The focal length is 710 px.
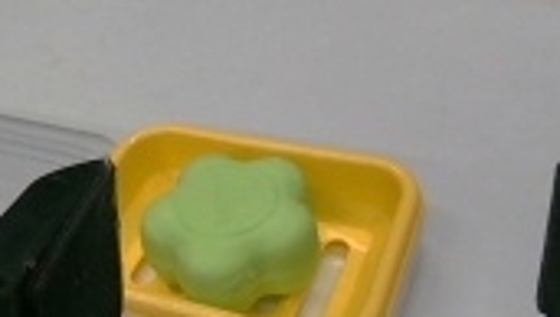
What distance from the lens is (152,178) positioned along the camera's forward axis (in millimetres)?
310

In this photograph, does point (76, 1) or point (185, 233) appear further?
point (76, 1)

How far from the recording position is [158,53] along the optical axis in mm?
421

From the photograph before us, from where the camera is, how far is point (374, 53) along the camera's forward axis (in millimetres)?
397

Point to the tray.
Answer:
(365, 266)

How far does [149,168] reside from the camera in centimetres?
30.9

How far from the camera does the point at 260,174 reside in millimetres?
264

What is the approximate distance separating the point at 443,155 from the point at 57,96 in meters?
0.215

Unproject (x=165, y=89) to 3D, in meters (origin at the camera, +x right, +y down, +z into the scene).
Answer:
(-0.063, -0.038, 0.393)

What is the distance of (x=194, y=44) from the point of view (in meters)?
0.425

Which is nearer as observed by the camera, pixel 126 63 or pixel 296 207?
pixel 296 207

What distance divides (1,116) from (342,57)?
19.0 centimetres

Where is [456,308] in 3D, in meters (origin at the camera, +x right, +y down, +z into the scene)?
(0.066, 0.056, 0.265)

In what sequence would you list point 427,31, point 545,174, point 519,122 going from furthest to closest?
1. point 427,31
2. point 519,122
3. point 545,174

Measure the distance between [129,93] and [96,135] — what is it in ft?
0.126

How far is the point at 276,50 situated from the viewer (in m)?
0.409

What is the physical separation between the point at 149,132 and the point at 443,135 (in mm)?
138

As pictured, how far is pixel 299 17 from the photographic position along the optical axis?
436mm
